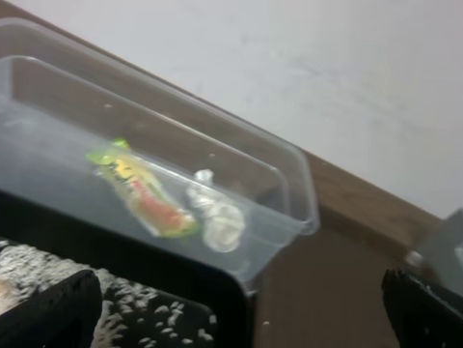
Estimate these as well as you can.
[INFO] the snack wrapper seen at (x=171, y=222) along-axis offset from the fingertips: 15 cm
[INFO] left/right shift for the snack wrapper seen at (x=171, y=222): left 6 cm
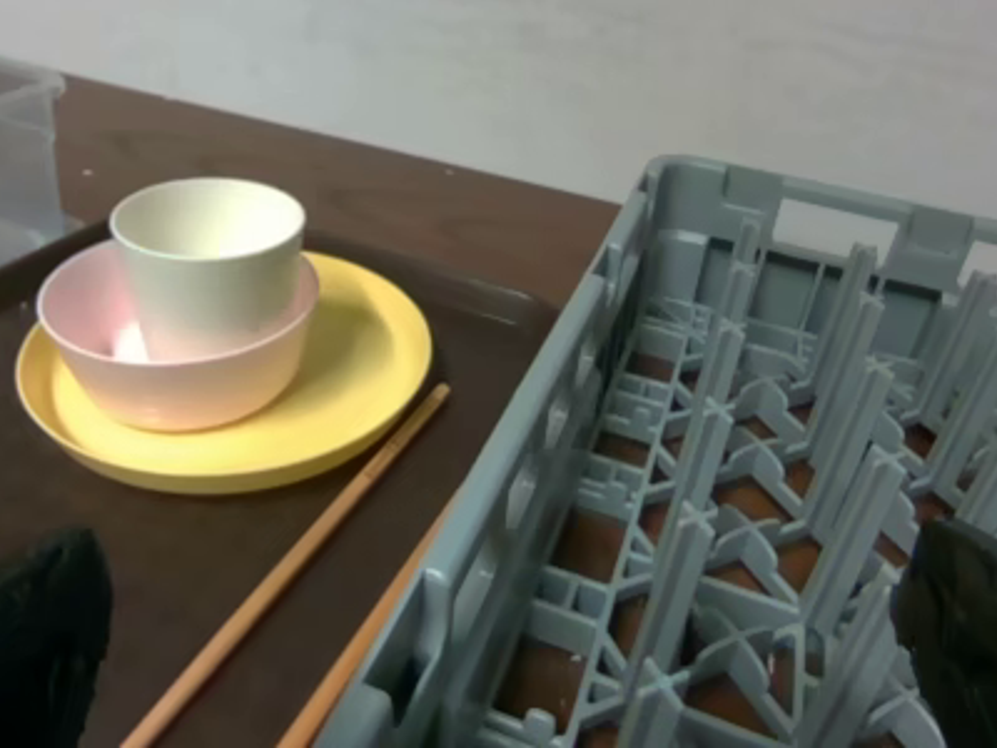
[INFO] the pink bowl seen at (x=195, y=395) along-axis offset from the fingertips: 21 cm
[INFO] left/right shift for the yellow plate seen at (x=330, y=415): left 7 cm
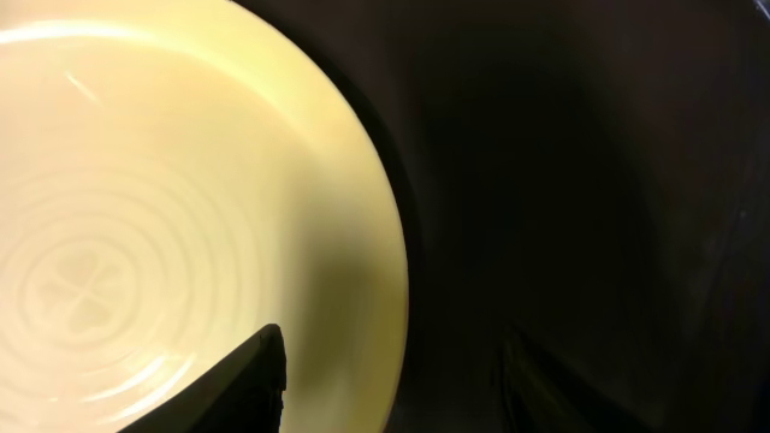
[INFO] the yellow plate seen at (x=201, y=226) along-axis offset from the fingertips: 4 cm
[INFO] left/right shift for the yellow plate: left 6 cm
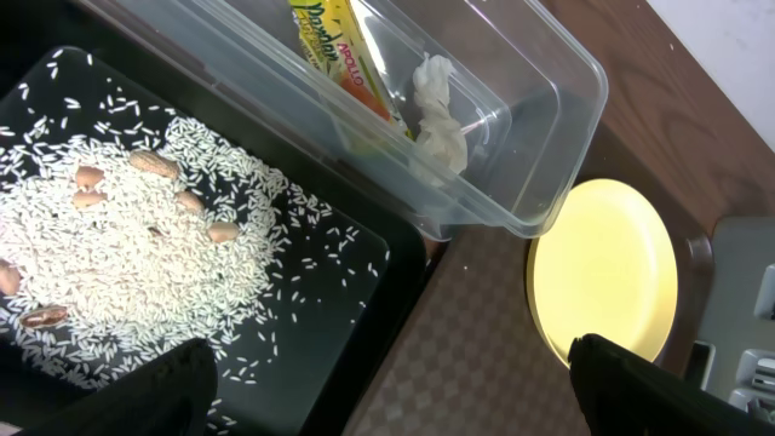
[INFO] the yellow plate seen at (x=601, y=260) along-axis offset from the fingertips: 25 cm
[INFO] left/right shift for the yellow plate: right 20 cm
